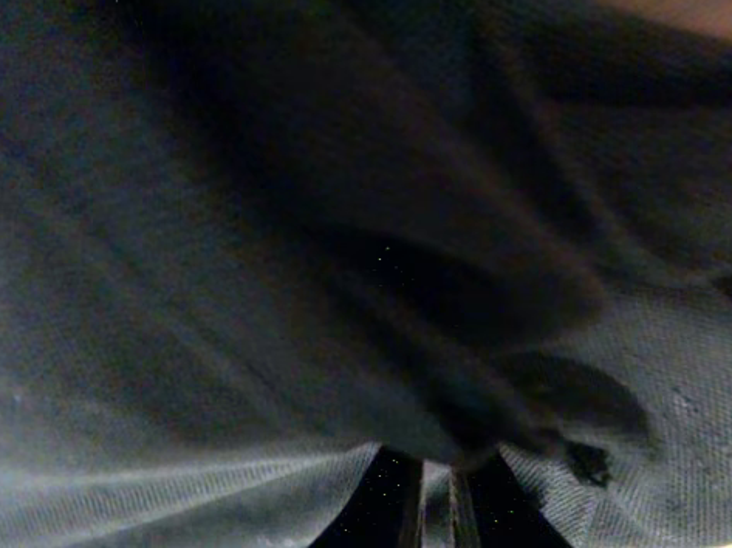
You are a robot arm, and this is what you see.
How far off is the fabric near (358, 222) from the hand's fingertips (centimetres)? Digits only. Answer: 4.9
